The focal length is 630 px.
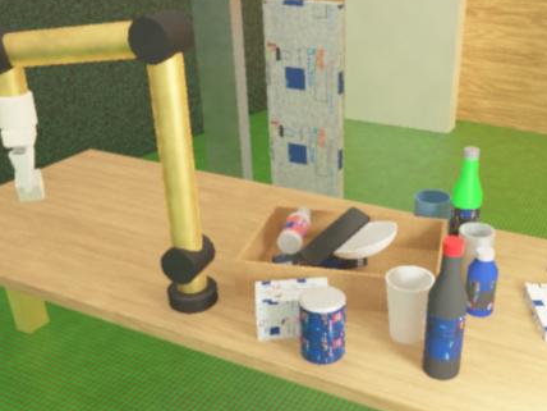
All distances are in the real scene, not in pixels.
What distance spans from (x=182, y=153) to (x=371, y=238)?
43.5 centimetres

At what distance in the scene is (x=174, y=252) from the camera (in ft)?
3.633

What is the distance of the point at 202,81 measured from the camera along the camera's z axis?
8.168ft

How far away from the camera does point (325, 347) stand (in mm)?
974

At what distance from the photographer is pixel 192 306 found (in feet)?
3.739

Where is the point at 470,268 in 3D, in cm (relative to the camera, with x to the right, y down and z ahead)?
(34.8, 11.0, 107.1)

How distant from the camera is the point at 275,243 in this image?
137.5 centimetres

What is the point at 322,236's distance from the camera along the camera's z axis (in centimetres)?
122.8

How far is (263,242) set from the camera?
1.309 metres

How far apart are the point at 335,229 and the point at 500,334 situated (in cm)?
37.0

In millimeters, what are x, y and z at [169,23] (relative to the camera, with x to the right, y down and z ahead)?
(-149, -264, 959)

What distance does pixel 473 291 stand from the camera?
1073mm

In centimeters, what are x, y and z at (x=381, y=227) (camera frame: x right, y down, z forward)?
(22.0, 4.4, 126.0)

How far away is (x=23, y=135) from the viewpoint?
1.156 metres
